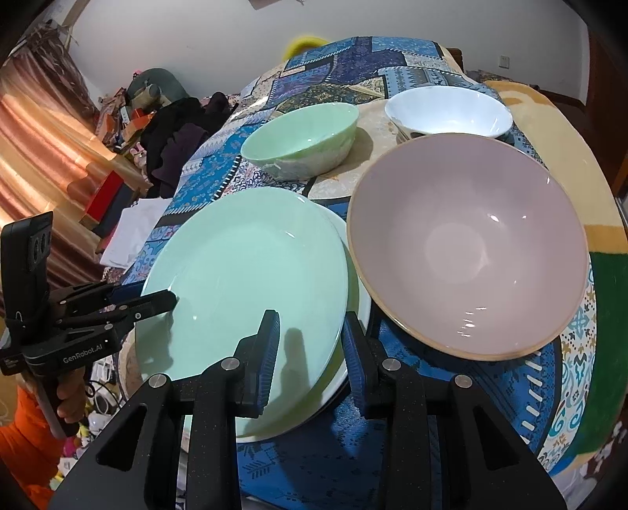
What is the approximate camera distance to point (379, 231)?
145 mm

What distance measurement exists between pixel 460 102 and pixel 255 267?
12.13 inches

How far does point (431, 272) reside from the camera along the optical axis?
14.7 cm

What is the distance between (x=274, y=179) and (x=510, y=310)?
0.254 metres

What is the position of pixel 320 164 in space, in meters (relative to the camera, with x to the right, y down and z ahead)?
(0.014, -0.097, 0.232)

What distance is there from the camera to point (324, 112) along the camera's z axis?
0.279m

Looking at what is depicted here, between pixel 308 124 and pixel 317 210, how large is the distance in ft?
0.687

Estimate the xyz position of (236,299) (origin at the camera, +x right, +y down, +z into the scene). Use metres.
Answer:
(-0.050, 0.027, 0.165)

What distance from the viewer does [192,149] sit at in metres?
0.638

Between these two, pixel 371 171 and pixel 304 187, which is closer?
pixel 371 171

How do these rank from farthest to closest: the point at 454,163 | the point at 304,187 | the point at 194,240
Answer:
the point at 304,187 → the point at 194,240 → the point at 454,163

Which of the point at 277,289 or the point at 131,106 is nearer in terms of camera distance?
the point at 277,289

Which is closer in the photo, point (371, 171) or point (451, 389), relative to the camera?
point (451, 389)

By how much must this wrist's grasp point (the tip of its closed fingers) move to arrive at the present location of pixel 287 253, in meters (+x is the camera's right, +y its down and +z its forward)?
(-0.014, -0.042, 0.033)

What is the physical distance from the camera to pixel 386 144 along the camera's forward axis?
0.250 m

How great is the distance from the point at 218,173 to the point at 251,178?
0.418ft

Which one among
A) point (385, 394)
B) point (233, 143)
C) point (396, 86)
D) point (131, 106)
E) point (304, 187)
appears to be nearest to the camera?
point (385, 394)

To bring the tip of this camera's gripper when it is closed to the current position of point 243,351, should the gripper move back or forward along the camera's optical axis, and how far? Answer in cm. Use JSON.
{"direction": "back", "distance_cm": 4.3}

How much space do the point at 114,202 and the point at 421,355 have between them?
127.4 centimetres

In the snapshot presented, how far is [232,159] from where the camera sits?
40.4cm

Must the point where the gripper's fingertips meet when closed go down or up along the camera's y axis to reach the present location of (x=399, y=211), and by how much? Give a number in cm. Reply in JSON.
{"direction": "up", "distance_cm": 7.0}

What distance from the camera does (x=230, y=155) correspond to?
1.409 ft

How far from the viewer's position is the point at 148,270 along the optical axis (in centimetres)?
31.8

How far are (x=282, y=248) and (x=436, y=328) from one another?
0.110 meters

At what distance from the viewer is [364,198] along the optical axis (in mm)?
147

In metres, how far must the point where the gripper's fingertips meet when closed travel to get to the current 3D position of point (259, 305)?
0.042

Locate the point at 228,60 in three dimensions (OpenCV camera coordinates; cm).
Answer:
(-50.8, -129.2, 110.2)
